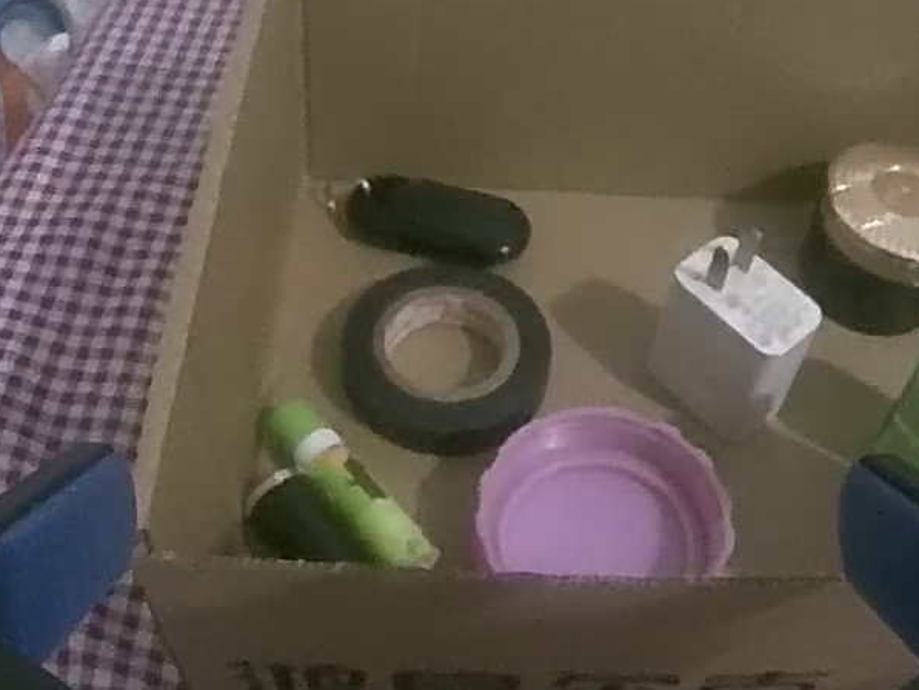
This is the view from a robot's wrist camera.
### If you crop this photo from the bottom edge upward, is the black key fob the last of the two to be cut away, compared with the white charger?
yes

### Is the purple lid the wrong answer to 'which is more to the left in this image, the purple lid or the black key fob?'
yes

### Which side of the white charger would I tap, left or right as seen in the image, to move it closer to the black key fob?
right

### If a visual-servo error is the electrical tape roll's pixel position minus the purple lid's, does the x part of that error point right or left?
left

### If the white charger were knocked straight sideways toward the farther of the photo's left and right edges, which edge would it head for, right or left?
left

